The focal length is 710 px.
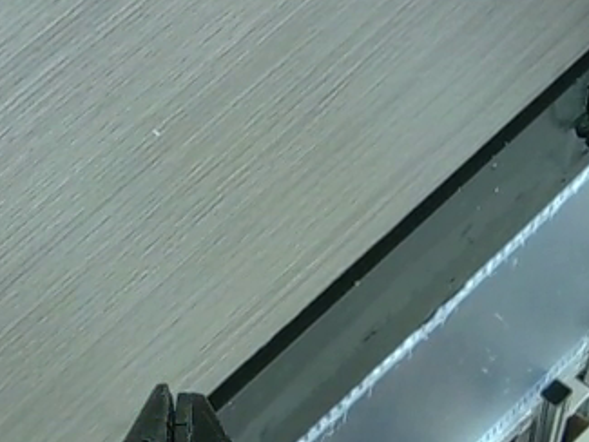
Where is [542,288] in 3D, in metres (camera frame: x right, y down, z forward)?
(0.225, 0.064, 0.683)

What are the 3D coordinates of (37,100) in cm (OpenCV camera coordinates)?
(-8.5, -4.0, 23.3)

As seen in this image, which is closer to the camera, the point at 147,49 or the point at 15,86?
the point at 15,86

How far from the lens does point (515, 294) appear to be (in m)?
0.640

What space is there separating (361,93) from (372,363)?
228 mm

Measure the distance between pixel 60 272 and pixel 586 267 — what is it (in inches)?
23.47

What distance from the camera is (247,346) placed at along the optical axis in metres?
0.399

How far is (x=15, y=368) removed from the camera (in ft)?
0.928

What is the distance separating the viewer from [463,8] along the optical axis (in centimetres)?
37.6

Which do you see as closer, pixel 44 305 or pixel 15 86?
pixel 15 86

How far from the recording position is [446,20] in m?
0.371

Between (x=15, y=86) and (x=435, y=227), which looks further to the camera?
(x=435, y=227)

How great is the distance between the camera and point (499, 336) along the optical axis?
67.0cm

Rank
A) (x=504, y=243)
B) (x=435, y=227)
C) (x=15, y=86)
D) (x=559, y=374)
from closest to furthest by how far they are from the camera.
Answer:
(x=15, y=86) → (x=435, y=227) → (x=504, y=243) → (x=559, y=374)

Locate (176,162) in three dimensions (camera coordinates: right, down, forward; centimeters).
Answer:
(-4.8, -2.4, 29.1)

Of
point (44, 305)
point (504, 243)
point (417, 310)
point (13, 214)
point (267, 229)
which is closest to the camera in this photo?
point (13, 214)

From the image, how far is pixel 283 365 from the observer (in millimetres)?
433

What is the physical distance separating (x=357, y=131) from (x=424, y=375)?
0.301 metres

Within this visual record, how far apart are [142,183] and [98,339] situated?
7.8cm

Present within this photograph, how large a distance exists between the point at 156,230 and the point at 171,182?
0.023 metres

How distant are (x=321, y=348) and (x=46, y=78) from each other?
27.6cm

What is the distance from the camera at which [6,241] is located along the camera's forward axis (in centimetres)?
25.0

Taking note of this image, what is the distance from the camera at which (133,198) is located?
284 mm
